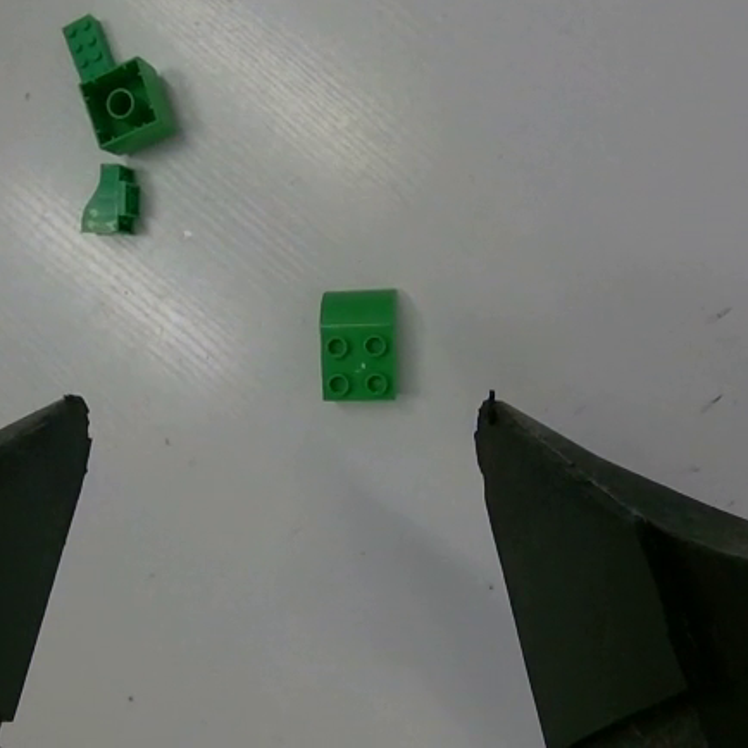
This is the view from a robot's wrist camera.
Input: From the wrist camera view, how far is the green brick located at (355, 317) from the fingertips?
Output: 6 in
